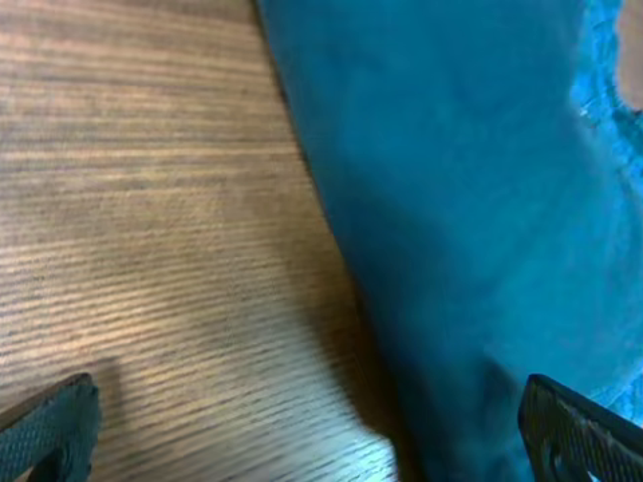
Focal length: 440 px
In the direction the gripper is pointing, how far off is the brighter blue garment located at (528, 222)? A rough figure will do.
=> Along where the gripper points, the separation between its tips and the brighter blue garment located at (528, 222) is 0.06 metres.
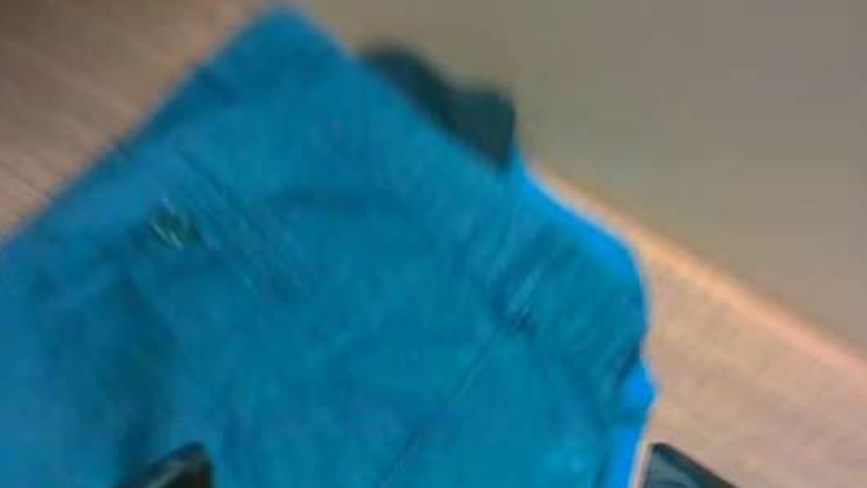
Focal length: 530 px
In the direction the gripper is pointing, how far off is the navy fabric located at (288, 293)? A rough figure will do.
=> Along where the gripper points, the separation between its tips and the navy fabric located at (288, 293) is 0.13 metres.
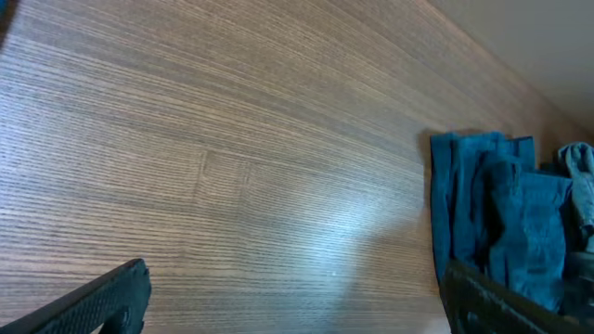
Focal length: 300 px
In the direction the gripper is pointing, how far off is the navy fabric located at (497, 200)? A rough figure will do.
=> Along where the gripper points, the separation between its tips and the navy fabric located at (497, 200) is 0.25 metres.
